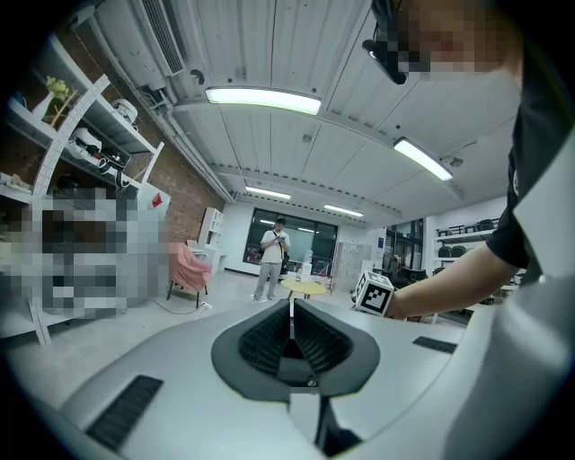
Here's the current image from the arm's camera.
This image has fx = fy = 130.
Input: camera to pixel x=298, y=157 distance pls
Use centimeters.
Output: 250.7 cm
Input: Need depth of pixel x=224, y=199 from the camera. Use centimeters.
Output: 482.9 cm
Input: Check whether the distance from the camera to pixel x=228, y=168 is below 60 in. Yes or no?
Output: no
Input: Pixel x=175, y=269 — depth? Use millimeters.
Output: 1644 mm
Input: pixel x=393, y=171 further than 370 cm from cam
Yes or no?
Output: no
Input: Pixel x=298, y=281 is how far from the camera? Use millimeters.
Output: 1854 mm
